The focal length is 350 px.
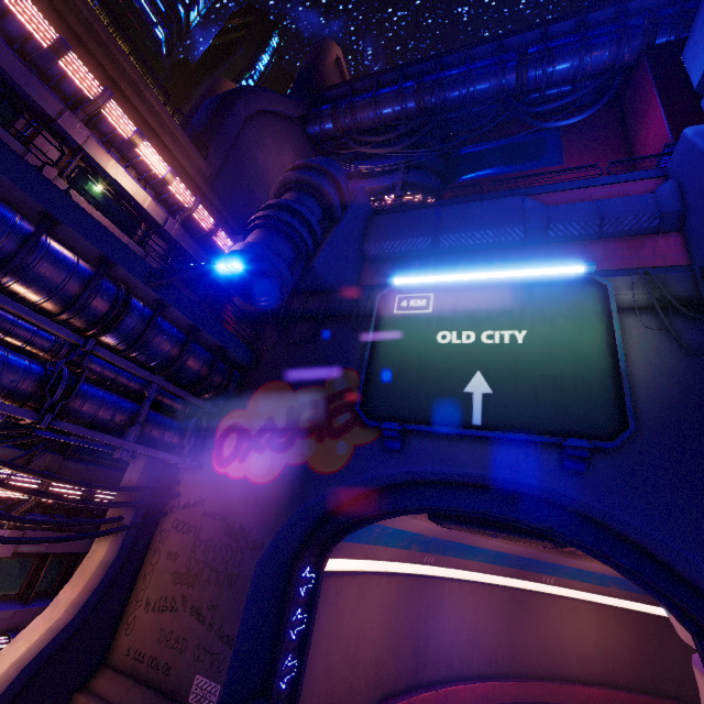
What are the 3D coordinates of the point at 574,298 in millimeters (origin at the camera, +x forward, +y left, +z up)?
(11273, -7134, 1709)

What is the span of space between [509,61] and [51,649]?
41.4m

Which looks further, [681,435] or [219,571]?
[219,571]

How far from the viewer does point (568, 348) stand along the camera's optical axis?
418 inches

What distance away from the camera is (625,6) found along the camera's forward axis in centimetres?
2519

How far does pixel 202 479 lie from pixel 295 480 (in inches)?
156

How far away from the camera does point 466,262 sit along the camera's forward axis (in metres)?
16.7

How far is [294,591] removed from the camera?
12.9m

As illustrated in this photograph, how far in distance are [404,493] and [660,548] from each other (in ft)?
24.0

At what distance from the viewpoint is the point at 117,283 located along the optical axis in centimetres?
1045

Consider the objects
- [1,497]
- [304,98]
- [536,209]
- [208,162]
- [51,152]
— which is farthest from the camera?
[304,98]

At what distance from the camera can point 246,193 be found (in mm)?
26750

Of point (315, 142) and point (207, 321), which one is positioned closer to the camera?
point (207, 321)

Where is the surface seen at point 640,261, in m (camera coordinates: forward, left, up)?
(13.91, -11.41, 3.59)

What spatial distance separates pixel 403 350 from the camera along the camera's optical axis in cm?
1246

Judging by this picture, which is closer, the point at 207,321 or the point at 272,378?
the point at 207,321

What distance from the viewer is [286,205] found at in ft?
45.4

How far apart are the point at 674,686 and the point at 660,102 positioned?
1934 inches

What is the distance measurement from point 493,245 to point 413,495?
460 inches

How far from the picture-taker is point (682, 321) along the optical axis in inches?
414

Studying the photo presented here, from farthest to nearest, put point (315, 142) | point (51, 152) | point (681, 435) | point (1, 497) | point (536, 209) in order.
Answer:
1. point (315, 142)
2. point (536, 209)
3. point (51, 152)
4. point (1, 497)
5. point (681, 435)

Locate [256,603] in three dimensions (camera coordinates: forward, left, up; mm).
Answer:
(11281, 3049, -8056)

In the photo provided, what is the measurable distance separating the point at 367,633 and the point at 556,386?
1859cm
